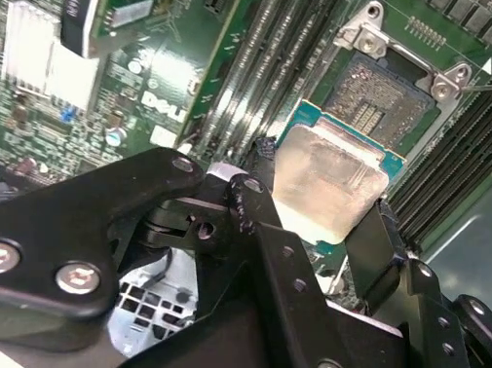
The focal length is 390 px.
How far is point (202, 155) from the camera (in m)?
0.222
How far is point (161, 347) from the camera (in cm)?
6.2
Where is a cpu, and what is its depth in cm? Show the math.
Pixel: (335, 167)
Opposite edges: (276, 151), (369, 208)
Apparent size = √((369 - 276)² + (208 - 151)²) = 109 px
Physical size ≈ 4.2 cm
Depth = focal length × physical size / apparent size = 390 × 4.2 / 109 = 15.0 cm
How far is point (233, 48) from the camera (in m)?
0.183
